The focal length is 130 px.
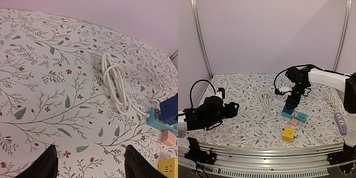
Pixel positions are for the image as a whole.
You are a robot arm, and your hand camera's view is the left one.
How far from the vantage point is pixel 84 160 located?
0.232m

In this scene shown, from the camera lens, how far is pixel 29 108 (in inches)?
9.75

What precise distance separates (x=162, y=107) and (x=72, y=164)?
27.8cm

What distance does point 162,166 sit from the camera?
0.855ft

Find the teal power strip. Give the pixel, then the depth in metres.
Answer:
(155, 119), 0.326 metres

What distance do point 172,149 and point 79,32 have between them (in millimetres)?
547

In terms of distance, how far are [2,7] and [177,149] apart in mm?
905

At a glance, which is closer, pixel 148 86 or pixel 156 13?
pixel 148 86

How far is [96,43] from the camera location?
1.529ft

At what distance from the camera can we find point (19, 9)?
421 mm

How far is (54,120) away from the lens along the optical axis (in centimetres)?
25.6

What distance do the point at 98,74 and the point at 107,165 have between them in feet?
0.830

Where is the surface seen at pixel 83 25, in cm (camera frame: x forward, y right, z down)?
(50.9, -2.6, -27.9)

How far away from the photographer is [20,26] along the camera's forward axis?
365 mm

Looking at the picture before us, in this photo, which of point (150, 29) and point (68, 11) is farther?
point (150, 29)

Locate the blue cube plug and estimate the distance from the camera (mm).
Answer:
[171, 110], 283 mm

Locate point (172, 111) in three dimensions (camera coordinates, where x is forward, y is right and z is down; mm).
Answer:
(280, 220, 61)

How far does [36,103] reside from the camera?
0.852 feet

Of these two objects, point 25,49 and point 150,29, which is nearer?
point 25,49
